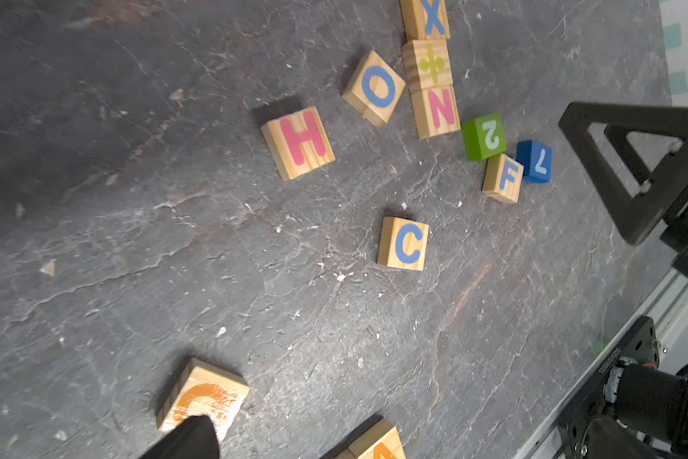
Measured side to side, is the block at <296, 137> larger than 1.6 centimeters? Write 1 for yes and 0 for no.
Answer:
1
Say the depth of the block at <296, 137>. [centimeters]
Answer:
About 20.8 centimeters from the camera.
